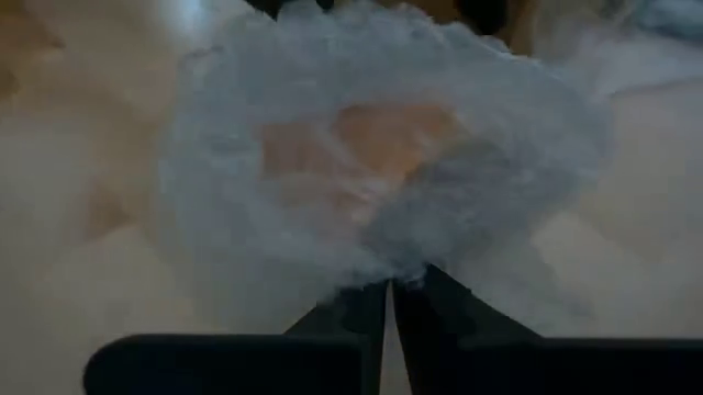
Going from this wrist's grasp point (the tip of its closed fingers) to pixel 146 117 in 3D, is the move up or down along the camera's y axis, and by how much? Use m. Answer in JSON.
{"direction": "up", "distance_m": 0.072}

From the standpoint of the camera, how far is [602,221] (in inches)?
8.09

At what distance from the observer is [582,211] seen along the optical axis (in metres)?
0.21

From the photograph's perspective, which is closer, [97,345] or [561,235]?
[97,345]

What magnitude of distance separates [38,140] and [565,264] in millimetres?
305

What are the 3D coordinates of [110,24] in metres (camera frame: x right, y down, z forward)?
(-0.212, -0.153, 0.310)

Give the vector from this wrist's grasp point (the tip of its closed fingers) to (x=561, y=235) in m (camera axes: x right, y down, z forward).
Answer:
(0.105, 0.001, 0.085)

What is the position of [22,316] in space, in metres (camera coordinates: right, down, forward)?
(-0.131, 0.047, 0.141)

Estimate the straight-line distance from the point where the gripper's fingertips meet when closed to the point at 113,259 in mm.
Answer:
131

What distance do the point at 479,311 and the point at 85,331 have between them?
0.498 ft

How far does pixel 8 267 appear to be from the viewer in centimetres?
15.4

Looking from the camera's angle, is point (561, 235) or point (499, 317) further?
point (561, 235)

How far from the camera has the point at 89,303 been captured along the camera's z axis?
0.15 m

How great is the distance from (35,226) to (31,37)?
0.705 feet

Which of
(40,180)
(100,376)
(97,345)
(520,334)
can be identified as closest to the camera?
(100,376)

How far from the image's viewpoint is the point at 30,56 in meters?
0.27

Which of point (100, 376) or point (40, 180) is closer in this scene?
point (100, 376)

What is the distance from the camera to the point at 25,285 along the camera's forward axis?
0.490ft

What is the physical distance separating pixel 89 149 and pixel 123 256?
8.7cm

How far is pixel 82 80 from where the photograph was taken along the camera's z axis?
25.6 cm

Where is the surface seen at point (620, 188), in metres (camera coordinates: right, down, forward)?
(0.173, -0.007, 0.226)

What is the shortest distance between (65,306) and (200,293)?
5.3cm

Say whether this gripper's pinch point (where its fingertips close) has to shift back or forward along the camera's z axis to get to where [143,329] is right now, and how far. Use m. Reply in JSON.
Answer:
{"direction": "forward", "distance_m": 0.034}

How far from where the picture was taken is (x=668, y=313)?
16.9cm

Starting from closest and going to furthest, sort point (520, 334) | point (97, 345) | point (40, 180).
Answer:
point (520, 334), point (97, 345), point (40, 180)

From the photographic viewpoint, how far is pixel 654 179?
23.7 centimetres

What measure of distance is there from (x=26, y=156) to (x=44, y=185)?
0.03m
